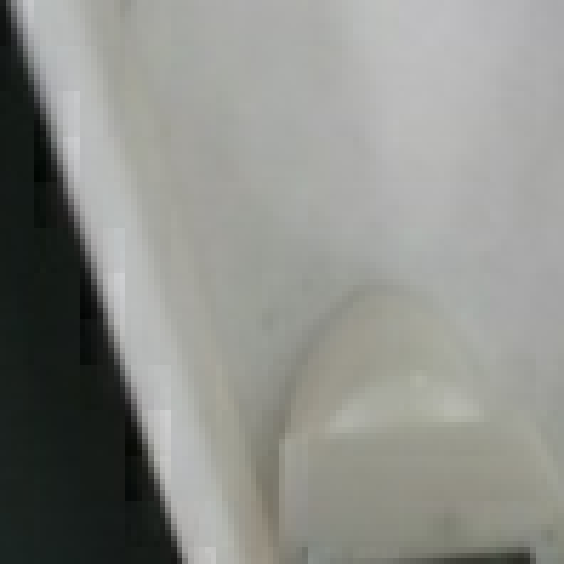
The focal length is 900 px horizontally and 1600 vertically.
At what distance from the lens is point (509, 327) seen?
145mm

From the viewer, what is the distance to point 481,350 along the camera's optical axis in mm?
145

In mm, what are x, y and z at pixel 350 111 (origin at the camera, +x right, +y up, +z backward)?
(11, 15, -140)

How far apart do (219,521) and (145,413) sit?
0.50 inches

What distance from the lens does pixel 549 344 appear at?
0.145 metres

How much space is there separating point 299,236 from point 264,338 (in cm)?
1.1

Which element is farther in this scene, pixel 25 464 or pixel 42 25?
pixel 25 464

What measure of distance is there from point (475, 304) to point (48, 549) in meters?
0.072

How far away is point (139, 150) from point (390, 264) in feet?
0.133

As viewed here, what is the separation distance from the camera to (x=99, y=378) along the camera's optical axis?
5.73 inches

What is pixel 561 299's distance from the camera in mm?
144

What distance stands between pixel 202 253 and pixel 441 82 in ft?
0.131

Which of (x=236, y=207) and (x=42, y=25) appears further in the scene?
(x=236, y=207)

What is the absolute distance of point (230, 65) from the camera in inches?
5.47

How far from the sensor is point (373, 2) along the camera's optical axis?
137mm

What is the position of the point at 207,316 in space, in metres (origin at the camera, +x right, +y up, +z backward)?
(-0.011, -0.003, -0.144)

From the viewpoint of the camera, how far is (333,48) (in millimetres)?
138

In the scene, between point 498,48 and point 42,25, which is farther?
point 498,48

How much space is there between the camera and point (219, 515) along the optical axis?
0.122 m

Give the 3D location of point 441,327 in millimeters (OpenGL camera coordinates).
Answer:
(25, -4, -139)

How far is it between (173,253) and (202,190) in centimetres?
1.0
